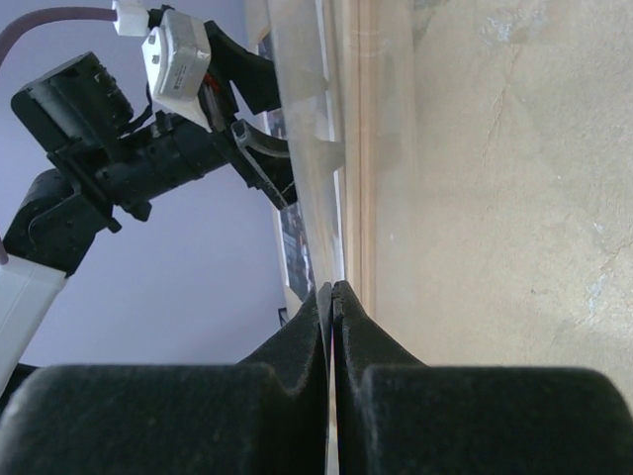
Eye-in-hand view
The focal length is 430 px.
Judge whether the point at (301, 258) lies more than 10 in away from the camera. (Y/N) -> Y
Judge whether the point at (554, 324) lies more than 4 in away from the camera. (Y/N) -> Y
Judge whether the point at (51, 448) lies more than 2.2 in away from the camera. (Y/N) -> N
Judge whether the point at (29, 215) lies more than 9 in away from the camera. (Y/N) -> Y
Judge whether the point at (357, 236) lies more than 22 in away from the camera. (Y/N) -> N
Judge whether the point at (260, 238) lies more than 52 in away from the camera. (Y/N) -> N
